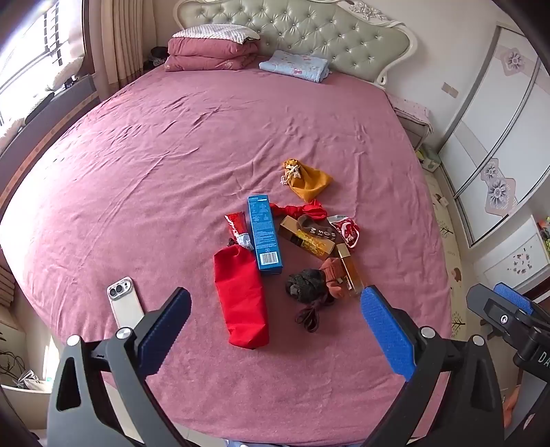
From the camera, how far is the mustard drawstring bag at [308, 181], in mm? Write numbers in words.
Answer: Five hundred seventy-four millimetres.
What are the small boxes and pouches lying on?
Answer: They are lying on a pink bedspread.
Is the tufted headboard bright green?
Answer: No, the tufted headboard is a pale cream colour.
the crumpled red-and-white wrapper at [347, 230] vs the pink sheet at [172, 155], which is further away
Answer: The pink sheet.
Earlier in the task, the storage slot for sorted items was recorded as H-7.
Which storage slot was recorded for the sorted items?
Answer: The recorded storage slot was H-7.
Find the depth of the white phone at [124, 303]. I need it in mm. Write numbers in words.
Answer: Three hundred forty-six millimetres.
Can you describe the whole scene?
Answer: A bedroom is seen from above, with a large bed in the middle and a wardrobe along the right side. Several small items, including a long blue box and some pouches, are gathered near the centre of the bed. Black gripper parts show along the bottom and right edges.
